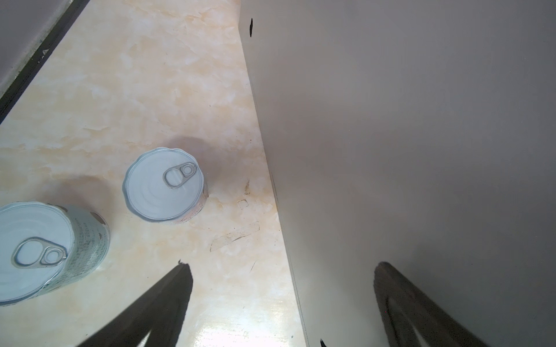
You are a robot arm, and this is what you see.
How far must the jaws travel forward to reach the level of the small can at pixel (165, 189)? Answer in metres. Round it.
0.11
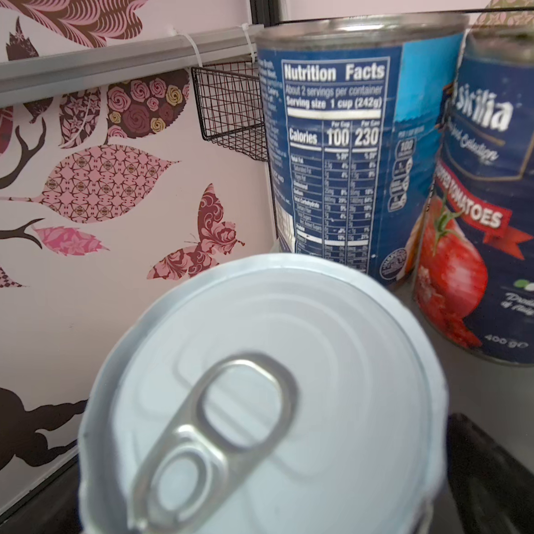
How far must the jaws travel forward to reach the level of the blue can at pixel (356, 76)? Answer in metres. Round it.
0.05
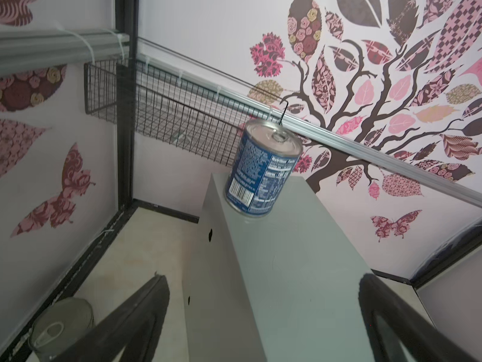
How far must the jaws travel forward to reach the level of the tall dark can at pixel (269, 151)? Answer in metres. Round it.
0.17
